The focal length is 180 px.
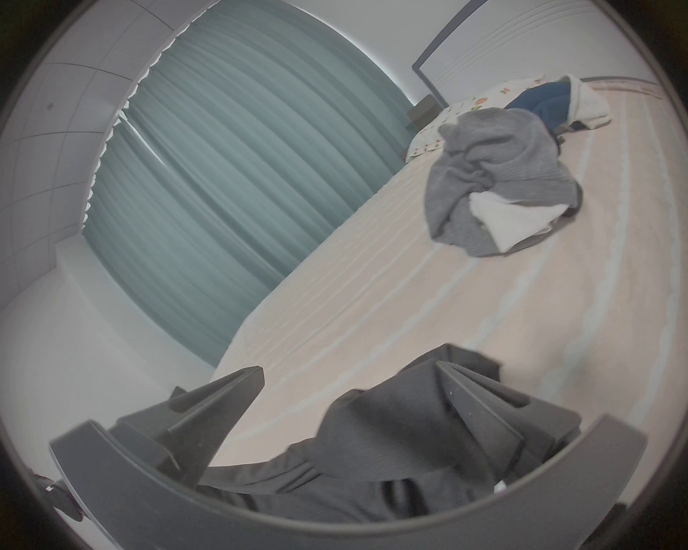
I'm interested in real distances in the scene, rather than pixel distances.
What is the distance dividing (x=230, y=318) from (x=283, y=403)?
68.02 inches

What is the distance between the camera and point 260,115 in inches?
38.93

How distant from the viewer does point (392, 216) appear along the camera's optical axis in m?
0.527

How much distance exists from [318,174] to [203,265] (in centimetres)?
124.8

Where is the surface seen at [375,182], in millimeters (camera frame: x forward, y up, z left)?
(1267, 681, -235)

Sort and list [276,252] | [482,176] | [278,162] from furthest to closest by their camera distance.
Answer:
[276,252]
[278,162]
[482,176]

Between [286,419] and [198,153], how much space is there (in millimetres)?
1739

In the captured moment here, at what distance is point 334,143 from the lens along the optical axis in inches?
44.66

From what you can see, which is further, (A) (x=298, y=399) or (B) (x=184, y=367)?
(B) (x=184, y=367)

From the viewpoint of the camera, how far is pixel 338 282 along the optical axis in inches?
18.60

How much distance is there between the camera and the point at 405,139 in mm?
1200

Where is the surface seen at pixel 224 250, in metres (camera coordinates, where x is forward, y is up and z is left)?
(1.376, 0.203, 0.983)

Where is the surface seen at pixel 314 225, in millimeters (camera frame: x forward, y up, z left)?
(1364, 372, 215)

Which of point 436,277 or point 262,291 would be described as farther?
point 262,291

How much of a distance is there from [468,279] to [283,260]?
1.419 metres

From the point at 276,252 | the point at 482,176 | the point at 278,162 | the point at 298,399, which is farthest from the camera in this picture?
the point at 276,252

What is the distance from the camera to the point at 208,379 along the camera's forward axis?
1771 millimetres

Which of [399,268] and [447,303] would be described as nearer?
[447,303]

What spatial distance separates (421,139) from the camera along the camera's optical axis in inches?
29.94

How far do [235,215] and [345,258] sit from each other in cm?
117.6

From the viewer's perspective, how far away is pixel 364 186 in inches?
50.09

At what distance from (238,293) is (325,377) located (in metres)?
1.591

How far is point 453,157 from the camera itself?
0.218m
